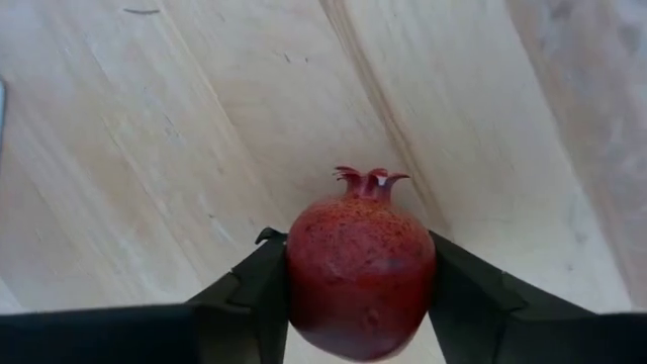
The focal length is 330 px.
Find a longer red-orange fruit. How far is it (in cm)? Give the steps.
Location: (360, 246)
Edges: (287, 263), (435, 263)
Apparent size = 435 − 287 = 148 px
True size ≈ 3.8 cm
Distance from the camera = focal length × true size / apparent size = 330 × 3.8 / 148 = 8.5 cm
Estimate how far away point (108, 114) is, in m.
0.126
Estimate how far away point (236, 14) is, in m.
0.109
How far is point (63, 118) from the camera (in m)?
0.130
